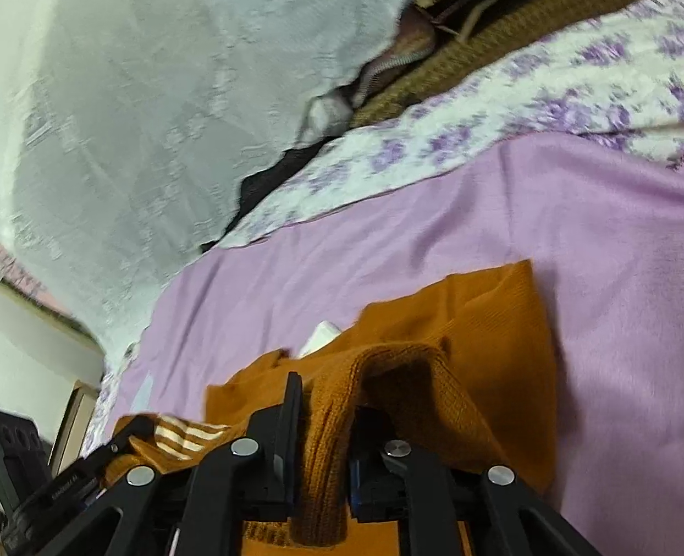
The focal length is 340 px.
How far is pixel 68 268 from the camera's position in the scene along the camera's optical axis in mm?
788

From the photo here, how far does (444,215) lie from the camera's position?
8.75 inches

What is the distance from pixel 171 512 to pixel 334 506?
0.039 metres

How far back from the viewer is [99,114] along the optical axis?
463 millimetres

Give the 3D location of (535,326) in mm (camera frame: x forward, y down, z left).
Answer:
(130, 20, -85)

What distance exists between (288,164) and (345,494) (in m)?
0.546

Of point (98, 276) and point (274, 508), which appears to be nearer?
point (274, 508)

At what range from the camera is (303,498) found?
68 millimetres

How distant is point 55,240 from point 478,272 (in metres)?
1.040

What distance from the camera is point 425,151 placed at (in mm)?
260

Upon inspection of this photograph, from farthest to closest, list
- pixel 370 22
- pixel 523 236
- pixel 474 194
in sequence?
pixel 370 22 > pixel 474 194 > pixel 523 236

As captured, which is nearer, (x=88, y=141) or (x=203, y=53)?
(x=203, y=53)

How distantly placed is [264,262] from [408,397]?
1.069 ft

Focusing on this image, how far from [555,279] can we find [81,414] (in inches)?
78.83

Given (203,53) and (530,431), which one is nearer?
(530,431)

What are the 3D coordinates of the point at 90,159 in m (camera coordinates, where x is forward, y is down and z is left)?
(0.536, -0.262, 0.524)

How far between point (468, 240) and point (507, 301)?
74 mm

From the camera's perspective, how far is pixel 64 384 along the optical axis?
1273 mm

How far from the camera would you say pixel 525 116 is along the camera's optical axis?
0.191 metres

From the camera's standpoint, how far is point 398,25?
1.083 feet

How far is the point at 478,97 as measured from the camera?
0.240 m

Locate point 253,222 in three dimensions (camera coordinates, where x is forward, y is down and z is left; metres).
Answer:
(0.522, -0.090, 0.140)

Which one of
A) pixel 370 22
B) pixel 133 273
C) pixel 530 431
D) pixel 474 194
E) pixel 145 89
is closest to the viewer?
pixel 530 431
